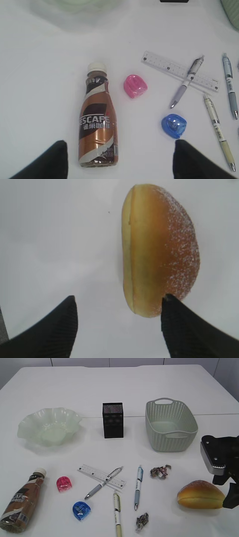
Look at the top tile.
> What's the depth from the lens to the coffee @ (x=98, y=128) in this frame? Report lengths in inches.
Roughly 11.9 in from the viewpoint.
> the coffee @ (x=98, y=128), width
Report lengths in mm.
53 mm wide.
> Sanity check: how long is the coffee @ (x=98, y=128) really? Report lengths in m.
Approximately 0.163 m.
